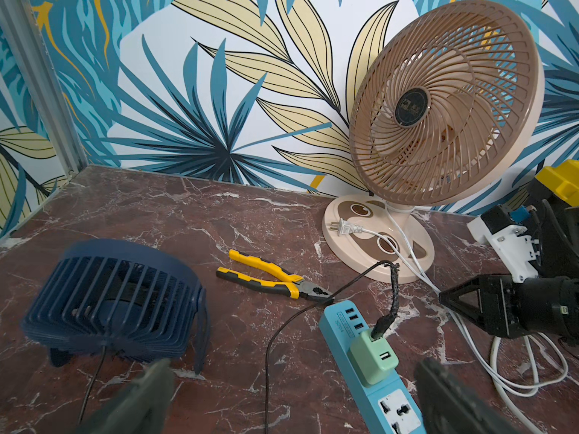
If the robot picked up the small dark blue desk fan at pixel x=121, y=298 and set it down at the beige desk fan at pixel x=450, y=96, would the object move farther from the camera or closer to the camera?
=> farther
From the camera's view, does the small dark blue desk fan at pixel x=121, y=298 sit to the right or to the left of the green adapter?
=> left
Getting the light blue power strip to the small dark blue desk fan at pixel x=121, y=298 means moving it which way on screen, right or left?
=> left
